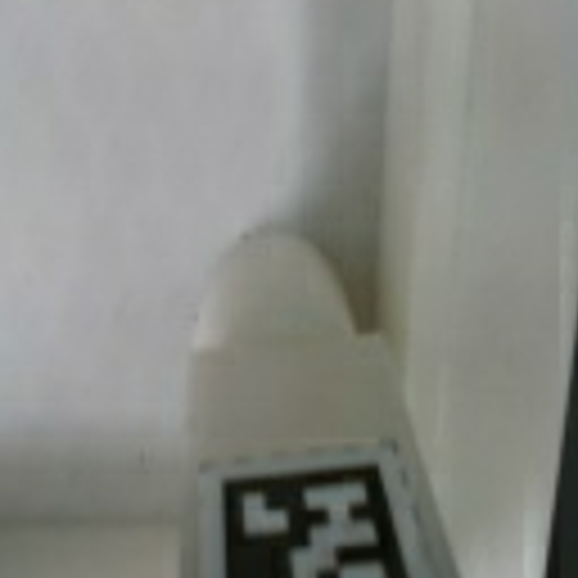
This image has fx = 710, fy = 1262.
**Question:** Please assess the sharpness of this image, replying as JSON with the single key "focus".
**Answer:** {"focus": "blurry"}

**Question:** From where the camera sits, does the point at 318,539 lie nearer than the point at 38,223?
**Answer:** yes

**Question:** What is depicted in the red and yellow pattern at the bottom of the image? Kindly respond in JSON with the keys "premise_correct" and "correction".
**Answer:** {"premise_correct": false, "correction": "The pattern at the bottom is black and white, not red and yellow, and it consists of blocky, angular shapes."}

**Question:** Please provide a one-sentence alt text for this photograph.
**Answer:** A pale, round-tipped object bearing a black-and-white square-patterned marker extends towards a plain, light-coloured surface.

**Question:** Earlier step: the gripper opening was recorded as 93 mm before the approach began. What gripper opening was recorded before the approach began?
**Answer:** The recorded gripper opening was 93 mm.

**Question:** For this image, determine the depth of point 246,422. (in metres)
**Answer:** about 0.091 m

